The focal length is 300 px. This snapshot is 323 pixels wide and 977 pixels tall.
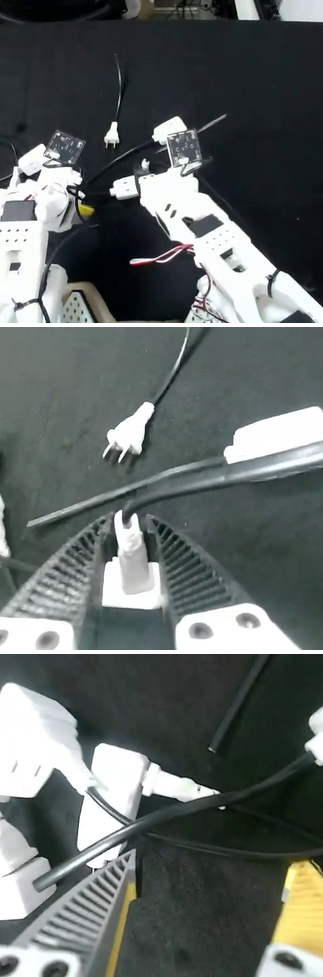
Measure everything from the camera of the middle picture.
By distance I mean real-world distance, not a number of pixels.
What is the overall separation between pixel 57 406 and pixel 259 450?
16.4 cm

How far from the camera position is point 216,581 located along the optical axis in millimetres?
92

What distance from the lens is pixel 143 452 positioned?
204mm

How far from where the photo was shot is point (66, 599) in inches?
3.32

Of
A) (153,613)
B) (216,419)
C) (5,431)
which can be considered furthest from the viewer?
(5,431)

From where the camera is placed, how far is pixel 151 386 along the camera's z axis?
0.753ft

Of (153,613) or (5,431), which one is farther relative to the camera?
(5,431)

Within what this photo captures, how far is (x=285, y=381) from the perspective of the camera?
8.12 inches

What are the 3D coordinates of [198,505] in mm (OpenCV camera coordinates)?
(22, 10, 181)

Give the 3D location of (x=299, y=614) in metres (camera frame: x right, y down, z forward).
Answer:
(0.065, 0.059, 0.147)

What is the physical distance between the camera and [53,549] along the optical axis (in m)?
0.187

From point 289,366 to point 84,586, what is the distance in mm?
198

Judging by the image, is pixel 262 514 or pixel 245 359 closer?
pixel 262 514

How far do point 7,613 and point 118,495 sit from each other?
0.117 m

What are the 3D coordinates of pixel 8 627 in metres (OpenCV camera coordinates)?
(-0.036, 0.033, 0.072)

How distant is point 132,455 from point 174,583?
0.409ft

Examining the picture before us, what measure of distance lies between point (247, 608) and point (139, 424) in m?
0.147

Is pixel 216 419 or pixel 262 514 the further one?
pixel 216 419

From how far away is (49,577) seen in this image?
92mm

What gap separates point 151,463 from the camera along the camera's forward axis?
0.654ft

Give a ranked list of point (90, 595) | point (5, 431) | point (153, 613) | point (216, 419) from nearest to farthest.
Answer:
point (90, 595) → point (153, 613) → point (216, 419) → point (5, 431)

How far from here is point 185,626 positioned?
0.076 m
